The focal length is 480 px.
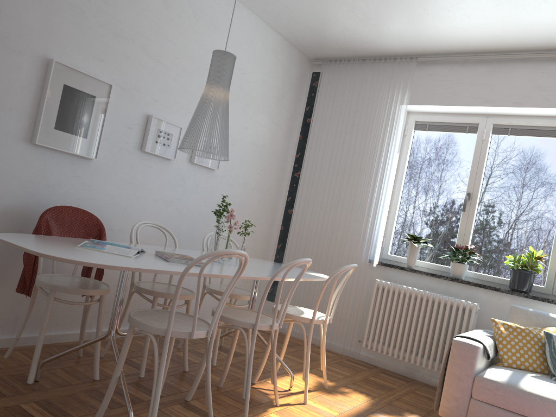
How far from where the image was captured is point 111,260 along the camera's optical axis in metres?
2.06

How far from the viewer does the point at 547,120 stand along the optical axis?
13.4ft

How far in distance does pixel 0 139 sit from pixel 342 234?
3000 millimetres

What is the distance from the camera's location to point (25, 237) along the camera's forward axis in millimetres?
2259

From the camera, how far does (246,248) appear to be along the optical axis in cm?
480

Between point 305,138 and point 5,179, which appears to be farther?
point 305,138

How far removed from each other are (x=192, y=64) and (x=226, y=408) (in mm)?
2595

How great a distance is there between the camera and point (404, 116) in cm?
448

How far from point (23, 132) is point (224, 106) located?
1.23m

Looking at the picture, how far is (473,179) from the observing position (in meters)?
4.36

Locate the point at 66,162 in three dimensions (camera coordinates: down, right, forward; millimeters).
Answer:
(-354, -1364, 3105)

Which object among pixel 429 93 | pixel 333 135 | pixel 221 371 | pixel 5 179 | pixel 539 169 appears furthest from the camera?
pixel 333 135

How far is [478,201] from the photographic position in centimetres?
433

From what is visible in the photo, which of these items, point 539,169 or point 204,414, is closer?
point 204,414

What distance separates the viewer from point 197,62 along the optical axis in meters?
3.89

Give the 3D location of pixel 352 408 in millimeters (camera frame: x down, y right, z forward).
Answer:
(1245, 485, 3128)

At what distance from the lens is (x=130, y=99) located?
3.43m

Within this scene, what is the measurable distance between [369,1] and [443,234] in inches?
84.8

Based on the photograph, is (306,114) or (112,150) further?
(306,114)

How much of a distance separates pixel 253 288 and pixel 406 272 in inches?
66.1

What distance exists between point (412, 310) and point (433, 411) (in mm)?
914

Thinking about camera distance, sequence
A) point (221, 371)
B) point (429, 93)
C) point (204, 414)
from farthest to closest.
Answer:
1. point (429, 93)
2. point (221, 371)
3. point (204, 414)

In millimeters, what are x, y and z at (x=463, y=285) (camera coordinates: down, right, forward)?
(585, 1578, 4085)
